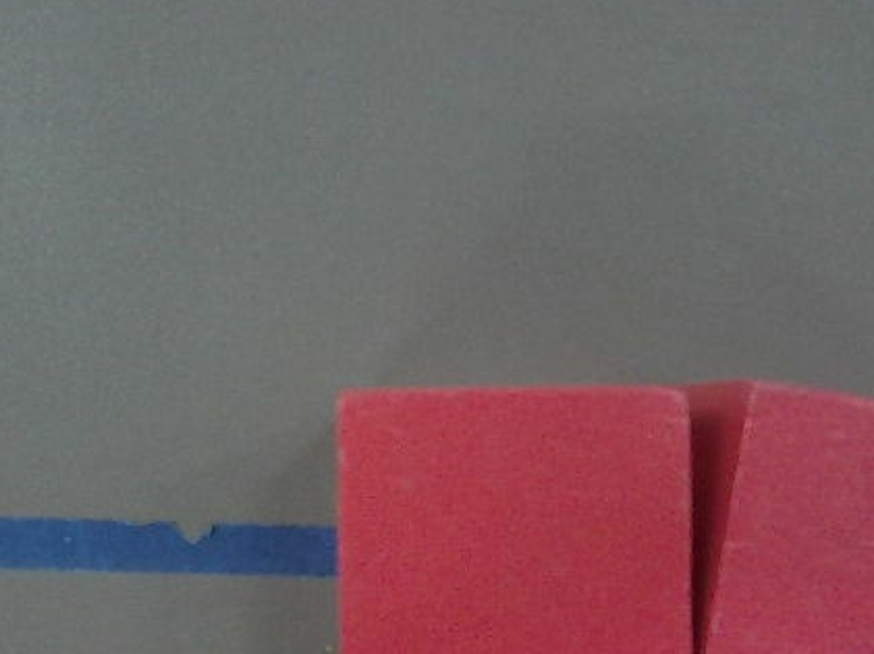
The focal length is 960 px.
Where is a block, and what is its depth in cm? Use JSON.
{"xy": [515, 518], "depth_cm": 14.2}
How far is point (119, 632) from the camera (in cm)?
18.7
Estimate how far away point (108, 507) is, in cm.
18.6
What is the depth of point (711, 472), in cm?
14.9
